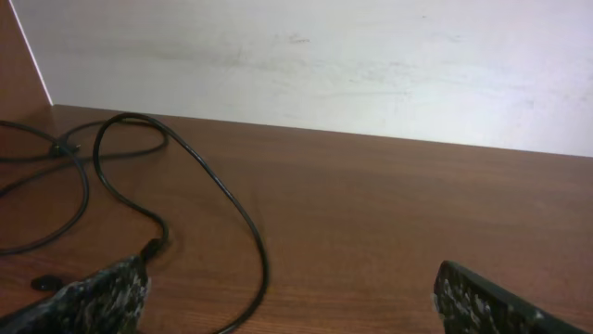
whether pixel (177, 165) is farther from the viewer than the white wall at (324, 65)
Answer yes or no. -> No
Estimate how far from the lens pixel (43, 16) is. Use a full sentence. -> Along the camera's viewing axis, pixel (43, 16) is 552 mm out.
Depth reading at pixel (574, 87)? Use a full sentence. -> The depth of pixel (574, 87) is 548 mm.
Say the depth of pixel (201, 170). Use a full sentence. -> In camera coordinates, pixel (201, 170) has a depth of 461 mm.
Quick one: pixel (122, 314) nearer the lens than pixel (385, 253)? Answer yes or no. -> Yes
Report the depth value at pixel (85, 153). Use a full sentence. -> The distance between the lens and pixel (85, 153) is 478 mm.
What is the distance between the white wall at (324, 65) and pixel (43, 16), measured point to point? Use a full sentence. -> Taking depth into account, the white wall at (324, 65) and pixel (43, 16) are 530 mm apart.
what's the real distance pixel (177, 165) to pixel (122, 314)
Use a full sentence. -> Going straight from pixel (177, 165) to pixel (122, 314) covers 411 mm.
